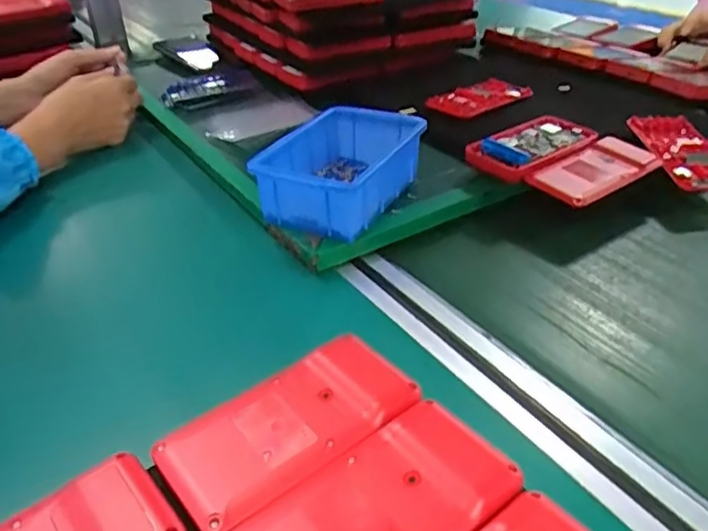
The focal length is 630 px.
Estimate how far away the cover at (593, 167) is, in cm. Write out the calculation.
Edges: (525, 181), (661, 161)
Real size ≈ 11.9 cm
Apparent size = √((661 − 525)² + (181 − 161)²) = 137 px
Distance = focal length × real size ÷ apparent size = 630 × 11.9 ÷ 137 = 54.7 cm
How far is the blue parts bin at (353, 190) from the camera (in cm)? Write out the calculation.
Edges: (246, 167), (417, 167)
Real size ≈ 14.5 cm
Apparent size = 417 − 246 = 171 px
Distance = focal length × real size ÷ apparent size = 630 × 14.5 ÷ 171 = 53.4 cm
